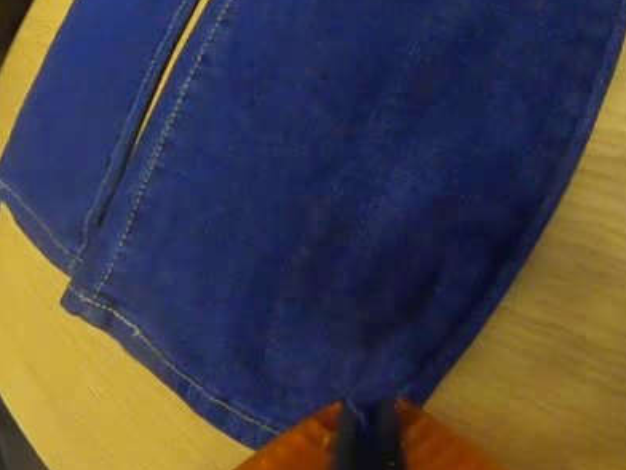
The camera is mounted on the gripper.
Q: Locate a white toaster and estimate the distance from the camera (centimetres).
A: not in view
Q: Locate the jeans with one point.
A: (382, 55)
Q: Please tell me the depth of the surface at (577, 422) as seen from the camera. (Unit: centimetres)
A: 11.0
